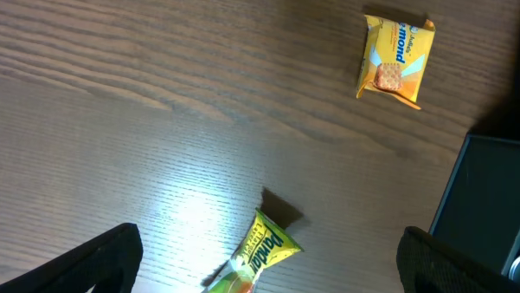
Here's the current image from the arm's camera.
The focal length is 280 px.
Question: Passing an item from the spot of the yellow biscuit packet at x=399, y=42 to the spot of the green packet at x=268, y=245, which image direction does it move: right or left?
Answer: left

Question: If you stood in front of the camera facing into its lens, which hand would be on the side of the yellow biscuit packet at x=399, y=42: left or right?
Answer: left

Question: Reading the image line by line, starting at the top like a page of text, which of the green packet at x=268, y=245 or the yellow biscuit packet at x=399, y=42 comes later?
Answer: the green packet

